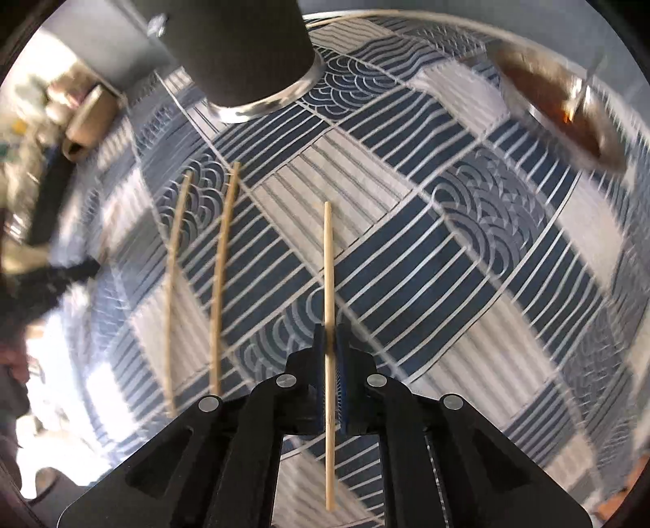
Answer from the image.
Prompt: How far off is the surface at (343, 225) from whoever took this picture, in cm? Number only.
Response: 13.3

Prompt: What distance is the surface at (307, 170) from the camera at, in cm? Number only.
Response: 14.3

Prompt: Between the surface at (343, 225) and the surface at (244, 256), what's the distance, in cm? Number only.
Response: 6.0

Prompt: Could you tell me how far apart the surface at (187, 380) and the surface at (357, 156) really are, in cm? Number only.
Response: 18.0

